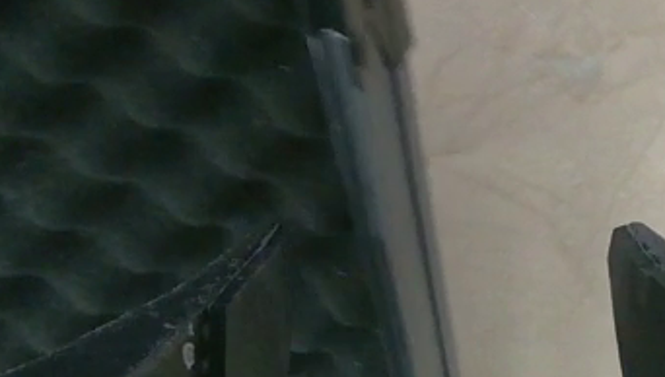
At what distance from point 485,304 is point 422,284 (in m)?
0.125

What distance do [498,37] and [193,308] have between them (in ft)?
0.682

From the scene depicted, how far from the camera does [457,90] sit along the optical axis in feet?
0.956

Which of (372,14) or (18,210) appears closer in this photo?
(372,14)

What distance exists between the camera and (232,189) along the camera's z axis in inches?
6.53

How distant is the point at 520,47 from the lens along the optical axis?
0.286 meters

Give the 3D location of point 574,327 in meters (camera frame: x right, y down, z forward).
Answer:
(0.080, 0.046, 0.274)

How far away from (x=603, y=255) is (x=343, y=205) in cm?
14.7

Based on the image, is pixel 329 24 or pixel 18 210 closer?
pixel 329 24

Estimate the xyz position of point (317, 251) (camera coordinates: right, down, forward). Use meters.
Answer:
(-0.002, 0.012, 0.168)

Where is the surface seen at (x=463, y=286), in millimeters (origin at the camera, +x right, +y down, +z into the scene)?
(45, 33, 286)

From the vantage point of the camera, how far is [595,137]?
0.276 meters

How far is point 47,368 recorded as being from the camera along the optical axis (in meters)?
0.091

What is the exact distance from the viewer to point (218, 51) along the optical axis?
5.64 inches

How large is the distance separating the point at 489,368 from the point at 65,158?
0.163 m

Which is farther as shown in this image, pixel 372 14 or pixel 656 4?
pixel 656 4

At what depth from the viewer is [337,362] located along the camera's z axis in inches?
7.44

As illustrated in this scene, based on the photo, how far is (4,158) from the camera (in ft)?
0.586

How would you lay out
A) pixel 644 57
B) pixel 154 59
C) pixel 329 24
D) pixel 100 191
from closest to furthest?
pixel 329 24 → pixel 154 59 → pixel 100 191 → pixel 644 57

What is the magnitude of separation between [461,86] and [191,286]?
0.194 m

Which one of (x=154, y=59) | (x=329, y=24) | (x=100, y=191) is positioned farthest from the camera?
(x=100, y=191)

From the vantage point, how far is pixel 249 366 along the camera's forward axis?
0.121m

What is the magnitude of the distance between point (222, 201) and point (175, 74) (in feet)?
0.094
